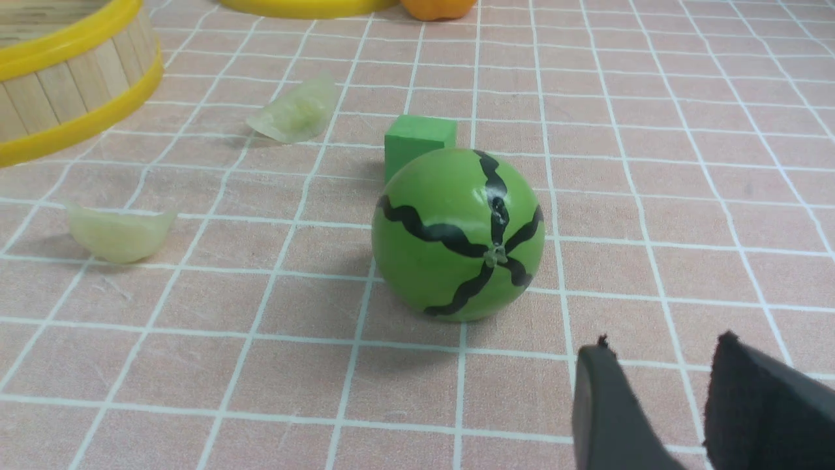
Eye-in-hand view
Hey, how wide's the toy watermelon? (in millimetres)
71
